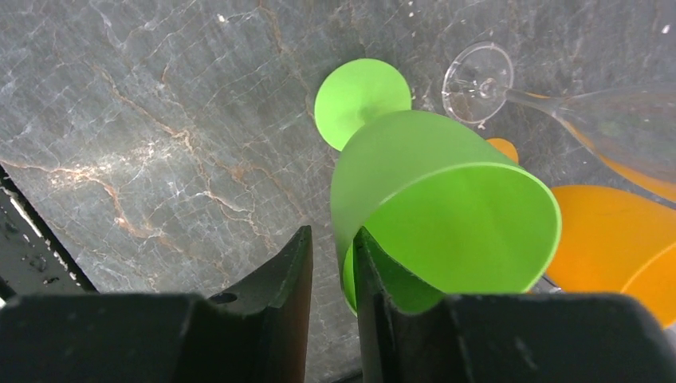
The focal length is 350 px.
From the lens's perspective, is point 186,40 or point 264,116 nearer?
point 186,40

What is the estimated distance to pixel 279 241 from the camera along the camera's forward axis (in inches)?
11.82

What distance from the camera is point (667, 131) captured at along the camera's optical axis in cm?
15.6

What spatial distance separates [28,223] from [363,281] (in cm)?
25.7

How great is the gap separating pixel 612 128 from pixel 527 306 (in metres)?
0.193

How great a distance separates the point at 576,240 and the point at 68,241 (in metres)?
0.344

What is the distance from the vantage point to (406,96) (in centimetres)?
26.8

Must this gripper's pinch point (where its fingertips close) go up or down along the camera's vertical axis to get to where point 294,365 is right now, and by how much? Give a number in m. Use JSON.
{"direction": "down", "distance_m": 0.031}

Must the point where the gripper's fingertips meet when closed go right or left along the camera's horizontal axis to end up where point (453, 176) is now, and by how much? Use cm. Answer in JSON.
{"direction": "right", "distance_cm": 6.0}

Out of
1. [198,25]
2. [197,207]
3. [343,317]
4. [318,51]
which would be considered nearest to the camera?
[198,25]

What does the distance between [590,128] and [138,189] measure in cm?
29.0

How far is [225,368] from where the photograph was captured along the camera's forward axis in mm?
49

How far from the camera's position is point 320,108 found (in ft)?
0.836

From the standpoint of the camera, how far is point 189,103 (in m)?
0.231

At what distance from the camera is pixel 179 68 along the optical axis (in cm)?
22.1

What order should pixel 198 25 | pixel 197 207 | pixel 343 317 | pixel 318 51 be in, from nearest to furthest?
pixel 198 25
pixel 318 51
pixel 197 207
pixel 343 317

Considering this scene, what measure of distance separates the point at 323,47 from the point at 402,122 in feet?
0.401

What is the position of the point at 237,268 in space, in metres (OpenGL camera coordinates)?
(-0.086, -0.066, -0.300)

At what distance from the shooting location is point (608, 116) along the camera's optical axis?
0.178 m

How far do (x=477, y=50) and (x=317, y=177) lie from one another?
16.4cm

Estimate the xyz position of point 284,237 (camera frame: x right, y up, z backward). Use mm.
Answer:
(-45, -39, -300)

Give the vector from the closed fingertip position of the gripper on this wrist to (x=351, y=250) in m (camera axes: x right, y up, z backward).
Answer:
(0.008, -0.006, 0.017)

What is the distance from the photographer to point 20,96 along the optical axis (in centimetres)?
20.3

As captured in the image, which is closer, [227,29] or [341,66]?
[227,29]

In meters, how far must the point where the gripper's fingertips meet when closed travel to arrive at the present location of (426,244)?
0.049

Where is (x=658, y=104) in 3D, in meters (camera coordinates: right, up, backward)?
(0.153, 0.042, -0.162)

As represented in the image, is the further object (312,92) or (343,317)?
(343,317)
